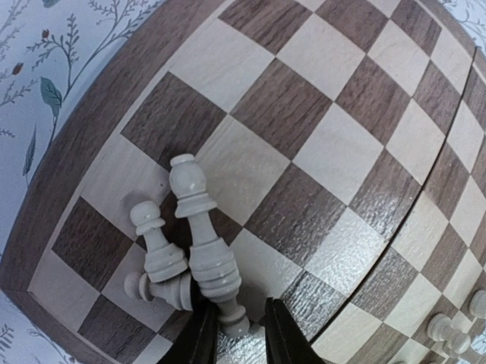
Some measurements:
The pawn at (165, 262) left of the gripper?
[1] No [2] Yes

[2] Yes

